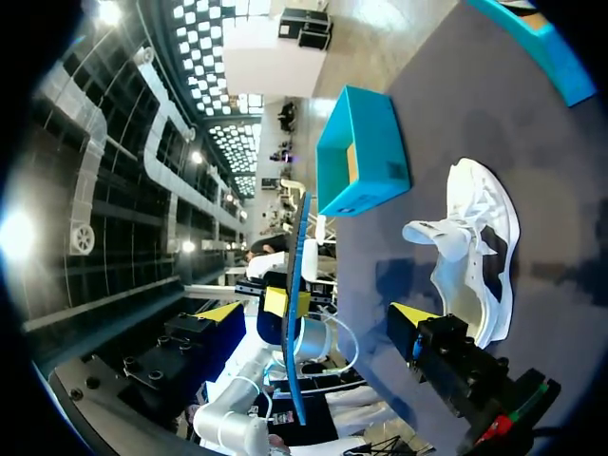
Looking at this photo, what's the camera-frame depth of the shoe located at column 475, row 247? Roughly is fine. 0.2 m.
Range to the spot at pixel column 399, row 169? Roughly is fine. 0.4 m.
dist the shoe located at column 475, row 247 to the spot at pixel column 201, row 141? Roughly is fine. 8.6 m.
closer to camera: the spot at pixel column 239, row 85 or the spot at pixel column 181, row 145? The spot at pixel column 239, row 85.
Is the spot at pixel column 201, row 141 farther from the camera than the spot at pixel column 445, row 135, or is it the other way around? The spot at pixel column 201, row 141.
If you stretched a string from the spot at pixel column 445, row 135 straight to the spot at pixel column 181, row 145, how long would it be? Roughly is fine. 7.5 m.
